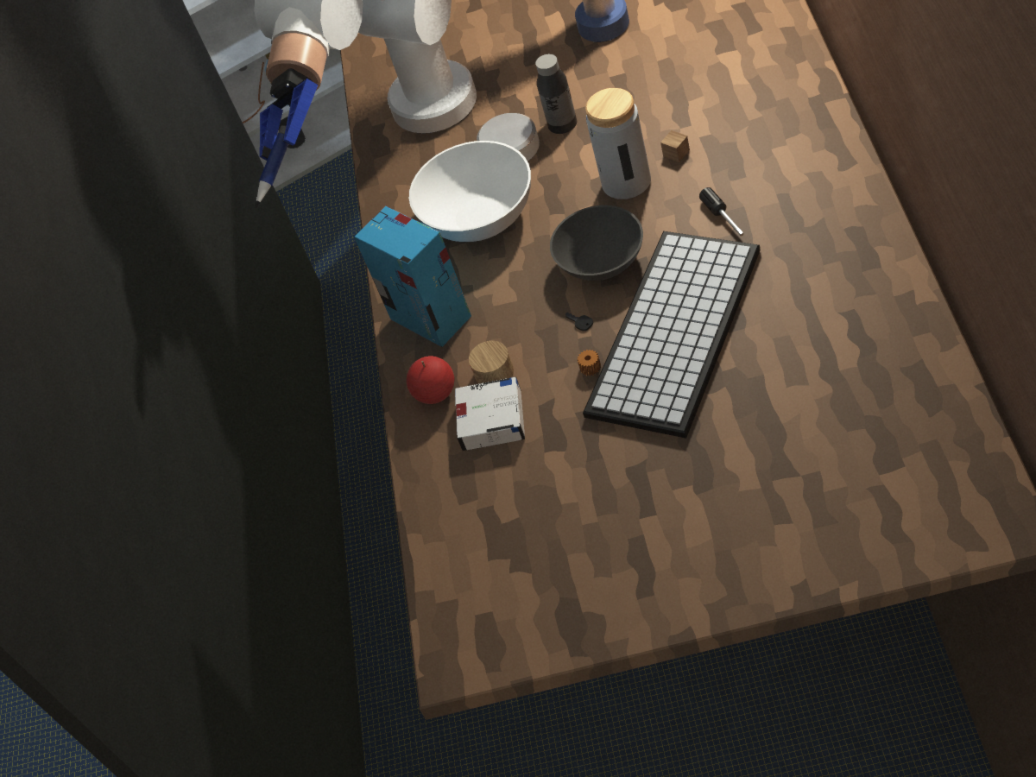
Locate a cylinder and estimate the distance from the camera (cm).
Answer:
(490, 362), 179.0 cm

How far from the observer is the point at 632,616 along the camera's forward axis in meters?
1.572

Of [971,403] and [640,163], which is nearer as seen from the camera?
[971,403]

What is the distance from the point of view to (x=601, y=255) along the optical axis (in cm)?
190.0

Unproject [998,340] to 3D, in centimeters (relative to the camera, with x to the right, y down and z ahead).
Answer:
(52.8, -5.3, 159.2)

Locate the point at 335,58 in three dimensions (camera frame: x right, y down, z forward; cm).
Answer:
(-43.8, -79.3, 347.8)

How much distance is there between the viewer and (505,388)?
1768mm

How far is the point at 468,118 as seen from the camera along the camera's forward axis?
6.981ft

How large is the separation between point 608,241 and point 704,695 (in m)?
0.946

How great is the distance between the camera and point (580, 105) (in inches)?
82.34

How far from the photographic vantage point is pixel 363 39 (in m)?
2.298

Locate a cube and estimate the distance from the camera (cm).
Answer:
(675, 146), 196.0 cm

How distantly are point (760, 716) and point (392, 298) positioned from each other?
1.057 metres

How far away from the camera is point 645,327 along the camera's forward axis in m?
1.792

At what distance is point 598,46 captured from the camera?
2.163 meters

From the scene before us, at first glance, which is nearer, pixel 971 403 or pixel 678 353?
pixel 971 403

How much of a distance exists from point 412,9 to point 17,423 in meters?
0.812

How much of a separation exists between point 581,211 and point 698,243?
0.162 metres

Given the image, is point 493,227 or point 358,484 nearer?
point 493,227
